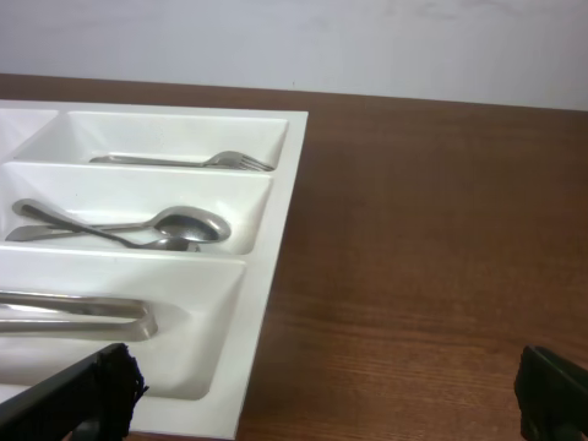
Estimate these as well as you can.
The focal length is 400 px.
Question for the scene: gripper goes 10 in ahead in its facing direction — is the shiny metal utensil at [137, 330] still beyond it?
No
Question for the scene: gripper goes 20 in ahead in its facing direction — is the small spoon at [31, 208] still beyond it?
No
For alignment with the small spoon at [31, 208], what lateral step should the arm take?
28.2 cm left
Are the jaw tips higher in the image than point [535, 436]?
Yes
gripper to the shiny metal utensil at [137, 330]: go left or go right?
Left
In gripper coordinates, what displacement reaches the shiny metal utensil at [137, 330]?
13.9 cm left; 12.6 cm down; 16.0 cm forward
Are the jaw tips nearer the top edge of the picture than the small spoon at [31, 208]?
No
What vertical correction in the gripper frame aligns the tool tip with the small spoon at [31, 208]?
7.6 cm down
